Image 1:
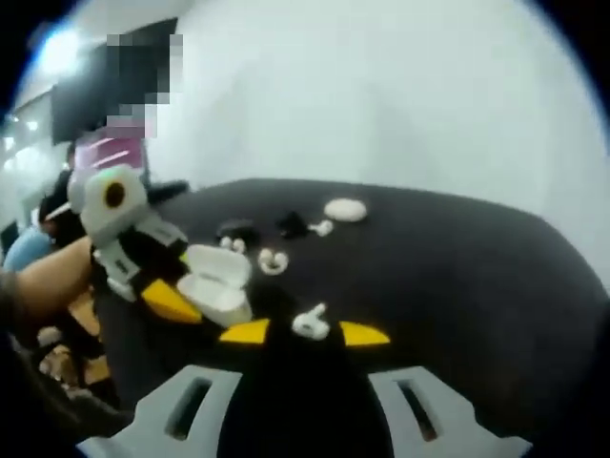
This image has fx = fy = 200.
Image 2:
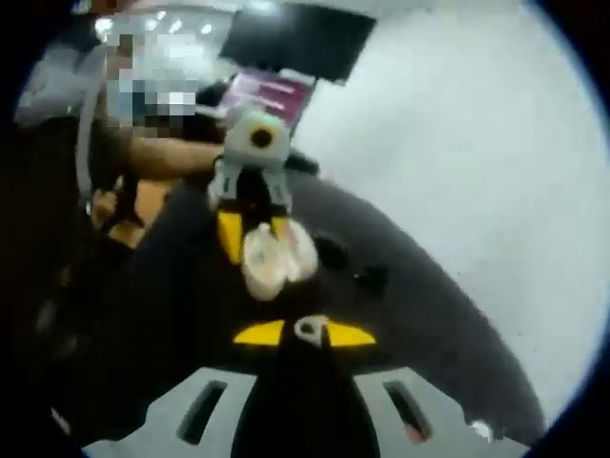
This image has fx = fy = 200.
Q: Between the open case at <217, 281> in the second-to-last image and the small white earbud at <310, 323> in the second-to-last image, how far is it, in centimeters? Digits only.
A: 6.6
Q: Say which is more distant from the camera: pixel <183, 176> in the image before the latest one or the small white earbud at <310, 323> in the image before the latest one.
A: pixel <183, 176> in the image before the latest one
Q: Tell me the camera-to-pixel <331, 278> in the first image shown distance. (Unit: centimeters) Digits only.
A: 17.3
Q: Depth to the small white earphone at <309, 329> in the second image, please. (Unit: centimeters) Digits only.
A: 11.3
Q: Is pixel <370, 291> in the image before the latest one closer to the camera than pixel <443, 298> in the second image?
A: yes
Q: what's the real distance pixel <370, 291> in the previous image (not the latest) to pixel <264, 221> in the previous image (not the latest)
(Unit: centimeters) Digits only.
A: 21.4
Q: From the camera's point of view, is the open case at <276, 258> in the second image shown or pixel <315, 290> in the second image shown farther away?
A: pixel <315, 290> in the second image shown
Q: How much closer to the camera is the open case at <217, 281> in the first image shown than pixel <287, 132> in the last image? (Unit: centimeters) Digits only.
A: 8.9
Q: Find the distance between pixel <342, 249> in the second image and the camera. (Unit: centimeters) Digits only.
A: 25.9
